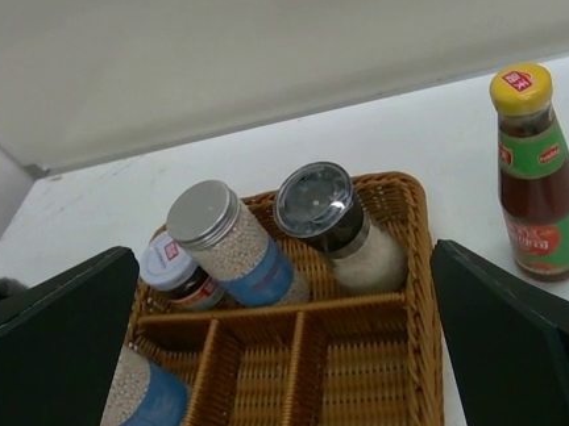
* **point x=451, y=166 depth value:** 513 millimetres
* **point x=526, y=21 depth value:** 541 millimetres
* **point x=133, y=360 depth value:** 385 millimetres
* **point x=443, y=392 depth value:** 386 millimetres
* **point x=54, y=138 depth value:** 879 millimetres
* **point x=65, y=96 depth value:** 784 millimetres
